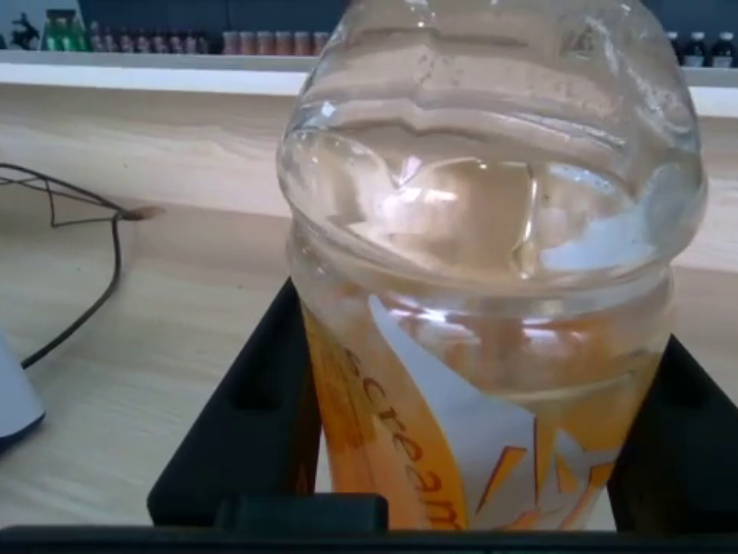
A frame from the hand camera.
Tell me the distance from the viewpoint to the spot at pixel 196,85. [mm] No need to be exact.
=> 419
camera distance: the spot at pixel 57,23 less than the spot at pixel 182,410?
=> No.
How far away from the viewer does the spot at pixel 129,33 sit in mm? No need to be exact.
=> 1943
Between the spot at pixel 116,193 and the spot at pixel 285,413, which is further from where the shot was taken?
=> spot at pixel 116,193
Tell me the distance between the camera and the spot at pixel 200,451. [mm] No need to be exact.
=> 74
